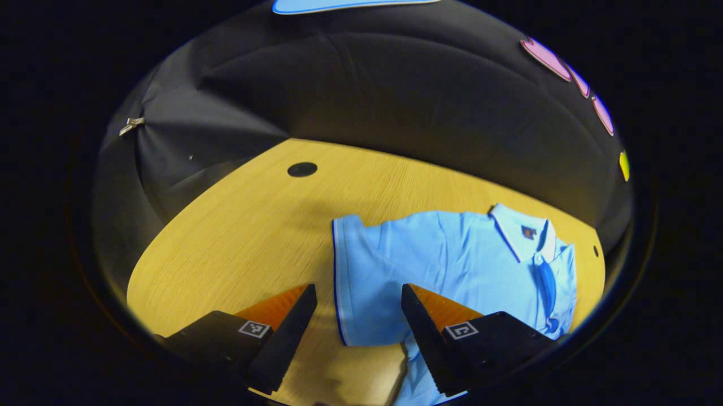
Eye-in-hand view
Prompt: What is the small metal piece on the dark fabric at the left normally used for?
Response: Pulling a zipper open or closed

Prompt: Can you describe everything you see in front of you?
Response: A light blue collared shirt lies on a yellowish wooden surface, with my two gripper fingers, black with orange parts, reaching in from the bottom. Behind the surface is black fabric with a small metal zipper pull on the left and some pink, yellow and blue shapes near the top and right. The view is a round wide-angle one with dark edges.

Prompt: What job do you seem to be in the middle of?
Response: Handling or folding a shirt

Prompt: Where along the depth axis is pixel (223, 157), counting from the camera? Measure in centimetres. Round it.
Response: ~35 cm.

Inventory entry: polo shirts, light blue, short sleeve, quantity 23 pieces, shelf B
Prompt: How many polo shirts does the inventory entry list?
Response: 23 pieces

